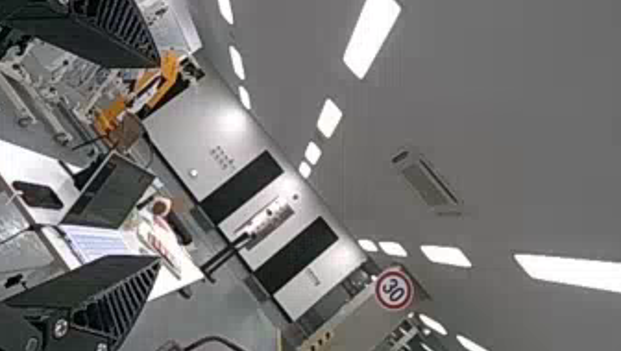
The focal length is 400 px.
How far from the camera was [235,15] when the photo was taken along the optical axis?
602.2 centimetres

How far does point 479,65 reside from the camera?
2.51 m

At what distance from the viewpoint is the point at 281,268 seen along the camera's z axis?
9.78 m

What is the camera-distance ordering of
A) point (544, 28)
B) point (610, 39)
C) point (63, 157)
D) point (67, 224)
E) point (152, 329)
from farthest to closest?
point (63, 157)
point (152, 329)
point (544, 28)
point (610, 39)
point (67, 224)

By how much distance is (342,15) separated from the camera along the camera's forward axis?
3487 mm

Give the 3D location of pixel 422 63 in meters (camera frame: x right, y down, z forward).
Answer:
(0.838, -0.844, 3.005)

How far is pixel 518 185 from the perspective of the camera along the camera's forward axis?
9.943 ft

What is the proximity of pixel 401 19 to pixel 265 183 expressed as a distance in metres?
7.27

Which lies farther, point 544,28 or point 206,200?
point 206,200

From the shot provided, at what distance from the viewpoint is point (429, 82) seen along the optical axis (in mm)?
3092

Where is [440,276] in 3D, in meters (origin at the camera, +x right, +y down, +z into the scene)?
(2.009, 1.556, 6.321)

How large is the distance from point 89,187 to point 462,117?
2667 mm

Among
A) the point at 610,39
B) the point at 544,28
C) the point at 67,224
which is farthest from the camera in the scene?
the point at 544,28

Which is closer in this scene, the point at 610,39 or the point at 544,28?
the point at 610,39

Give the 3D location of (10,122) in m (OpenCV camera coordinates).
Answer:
(-2.435, -0.426, 3.146)

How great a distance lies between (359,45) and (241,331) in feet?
13.56

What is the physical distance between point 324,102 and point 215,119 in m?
4.67

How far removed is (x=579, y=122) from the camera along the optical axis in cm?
217.2

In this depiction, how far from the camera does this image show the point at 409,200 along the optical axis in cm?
522.3

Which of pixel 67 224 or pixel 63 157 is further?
pixel 63 157

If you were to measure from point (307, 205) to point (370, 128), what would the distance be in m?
5.51

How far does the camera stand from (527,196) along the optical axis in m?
3.02

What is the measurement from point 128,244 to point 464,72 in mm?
2295
